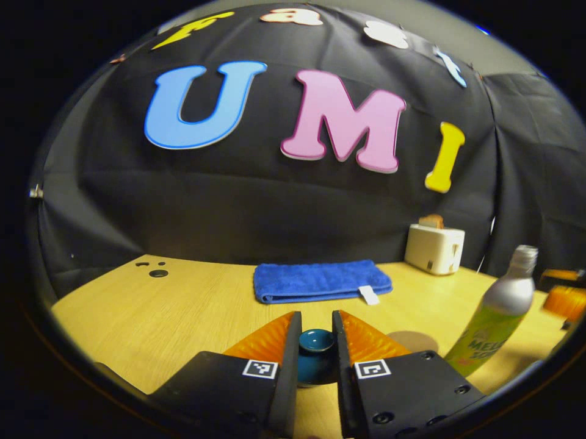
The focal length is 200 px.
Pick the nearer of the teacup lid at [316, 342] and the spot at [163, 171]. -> The teacup lid at [316, 342] is closest.
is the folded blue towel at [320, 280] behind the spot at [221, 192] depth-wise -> No
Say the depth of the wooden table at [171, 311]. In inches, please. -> 10.0 in.
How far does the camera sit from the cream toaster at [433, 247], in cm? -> About 49.1 cm.
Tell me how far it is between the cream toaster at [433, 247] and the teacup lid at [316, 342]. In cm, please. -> Just about 57.1 cm.
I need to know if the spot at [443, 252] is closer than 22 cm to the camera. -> No
